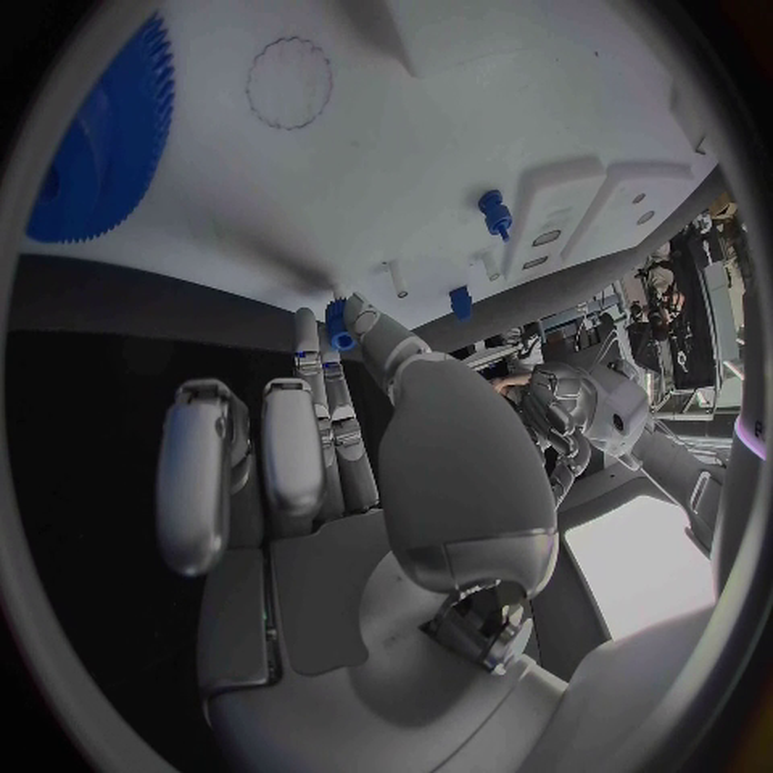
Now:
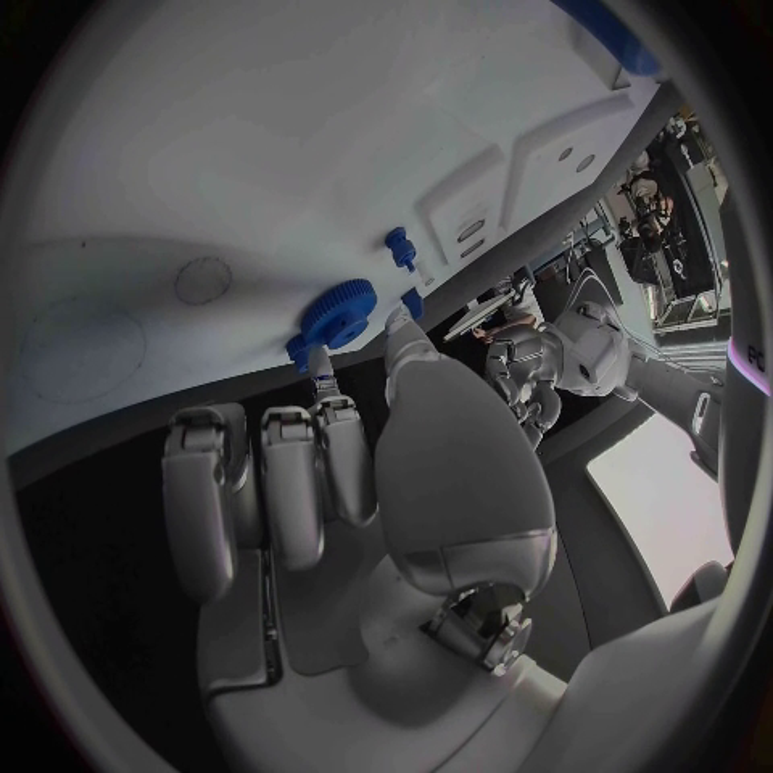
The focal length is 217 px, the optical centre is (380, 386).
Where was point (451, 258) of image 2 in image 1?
[516, 264]
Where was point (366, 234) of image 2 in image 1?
[473, 175]
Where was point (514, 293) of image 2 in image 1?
[521, 347]
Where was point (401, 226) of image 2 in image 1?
[500, 191]
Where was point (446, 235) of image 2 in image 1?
[530, 229]
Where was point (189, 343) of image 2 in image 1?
[218, 189]
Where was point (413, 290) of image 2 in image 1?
[463, 289]
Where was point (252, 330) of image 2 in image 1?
[300, 228]
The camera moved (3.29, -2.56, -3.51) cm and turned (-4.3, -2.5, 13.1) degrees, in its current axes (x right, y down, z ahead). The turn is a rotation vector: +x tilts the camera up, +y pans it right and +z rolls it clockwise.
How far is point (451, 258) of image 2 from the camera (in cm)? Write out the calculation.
In image 1: (516, 264)
Lens distortion: too large to triangulate
Depth by eye ≈ 16.9 cm
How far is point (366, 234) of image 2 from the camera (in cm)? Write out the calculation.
In image 1: (473, 175)
Lens distortion: too large to triangulate
Depth by eye ≈ 10.1 cm
